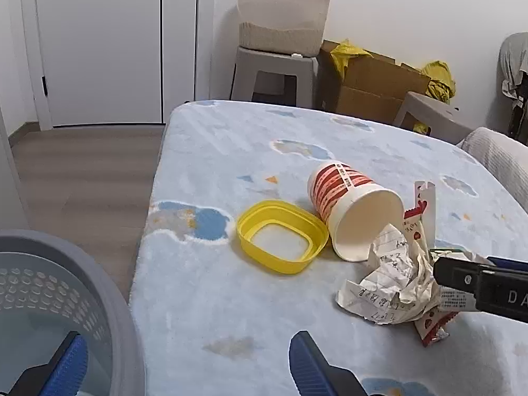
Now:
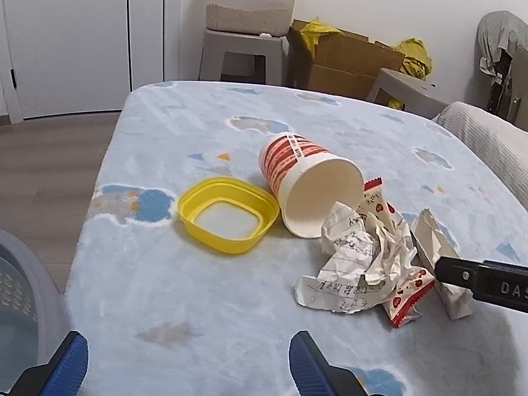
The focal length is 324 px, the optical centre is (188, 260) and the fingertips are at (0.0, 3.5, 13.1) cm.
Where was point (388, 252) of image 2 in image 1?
[423, 279]
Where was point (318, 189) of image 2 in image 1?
[366, 217]
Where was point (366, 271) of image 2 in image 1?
[401, 290]
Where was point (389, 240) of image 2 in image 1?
[426, 268]
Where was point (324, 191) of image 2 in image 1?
[371, 219]
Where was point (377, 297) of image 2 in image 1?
[407, 314]
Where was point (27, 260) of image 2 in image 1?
[92, 269]
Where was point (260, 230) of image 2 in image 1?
[311, 253]
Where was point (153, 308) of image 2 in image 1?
[217, 322]
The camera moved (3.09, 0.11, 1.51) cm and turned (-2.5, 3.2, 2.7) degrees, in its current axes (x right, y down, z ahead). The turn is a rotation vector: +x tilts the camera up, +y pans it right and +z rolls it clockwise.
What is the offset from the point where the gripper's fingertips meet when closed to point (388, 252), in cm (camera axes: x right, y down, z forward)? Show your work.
Same point in image 1: (423, 279)
Lens distortion: too large to triangulate
Estimated depth ≈ 18.5 cm
Right of the camera ≈ 13.3 cm
Down from the camera ≈ -0.5 cm
Offset = (right, down, depth) - fingertips = (13.3, -0.5, 18.5) - (0.0, 3.5, 13.1) = (13.3, -4.0, 5.4) cm
Would closing now pinch that exact spot? no
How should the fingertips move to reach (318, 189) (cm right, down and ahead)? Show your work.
Same point in image 1: (366, 217)
Lens distortion: too large to triangulate
Estimated depth ≈ 21.8 cm
Right of the camera ≈ 9.5 cm
Down from the camera ≈ -5.2 cm
Offset = (right, down, depth) - fingertips = (9.5, -5.2, 21.8) - (0.0, 3.5, 13.1) = (9.5, -8.7, 8.7) cm
Would closing now pinch that exact spot? no
